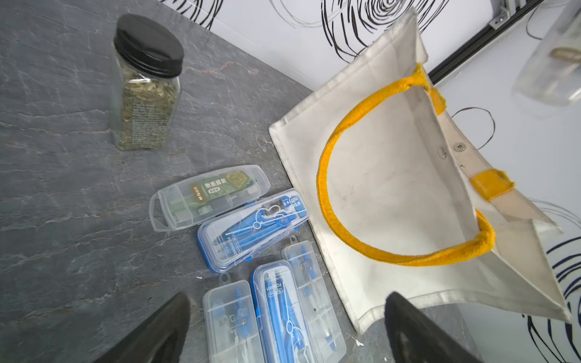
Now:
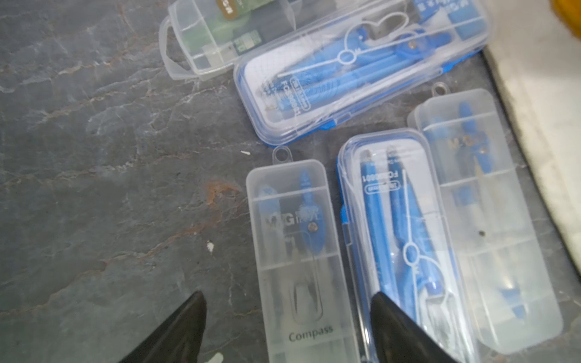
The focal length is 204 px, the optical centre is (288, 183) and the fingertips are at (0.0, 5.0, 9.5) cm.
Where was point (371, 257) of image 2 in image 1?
[272, 333]
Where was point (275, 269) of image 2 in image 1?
[222, 356]
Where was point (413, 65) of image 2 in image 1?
[282, 228]
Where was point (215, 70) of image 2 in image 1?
[186, 227]
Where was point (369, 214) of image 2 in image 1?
[270, 308]
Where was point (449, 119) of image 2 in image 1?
[298, 255]
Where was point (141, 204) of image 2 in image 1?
[115, 329]
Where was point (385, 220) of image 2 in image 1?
[277, 311]
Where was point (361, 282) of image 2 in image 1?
[268, 351]
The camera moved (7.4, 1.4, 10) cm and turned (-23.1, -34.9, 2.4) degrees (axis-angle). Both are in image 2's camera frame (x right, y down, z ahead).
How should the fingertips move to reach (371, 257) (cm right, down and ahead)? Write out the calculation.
In image 1: (272, 333)
Lens distortion: small
With the camera's turn undone = (272, 333) rotated by (23.1, 34.9, -2.4) degrees = (404, 239)
Disparity in x = 404 − 371 = 33 px
Pixels from centre = 404 − 288 = 116 px
Depth = (focal length × move right − pixels from centre × move ahead) ÷ disparity = (204 × 7.4 − 116 × 10) ÷ 33 = (1509.6 − 1160) ÷ 33 = 349.6 ÷ 33 = 10.6 cm
Right of the camera ≈ 4.3 cm
Down from the camera ≈ 3.6 cm
Offset = (right, down, depth) − fingertips = (4.3, 3.6, 10.6) − (0.0, 5.0, 9.5) = (4.3, -1.4, 1.1) cm
Would the fingertips close on that exact spot? no
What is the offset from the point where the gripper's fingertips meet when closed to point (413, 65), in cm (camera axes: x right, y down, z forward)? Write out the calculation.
In image 1: (282, 228)
Lens distortion: small, but non-square pixels can throw off triangulation
Depth by eye ≈ 11.7 cm
Right of the camera ≈ 7.2 cm
Down from the camera ≈ -6.4 cm
Offset = (right, down, depth) − fingertips = (7.2, -6.4, 11.7) − (0.0, 5.0, 9.5) = (7.2, -11.4, 2.2) cm
Would the fingertips close on that exact spot? no
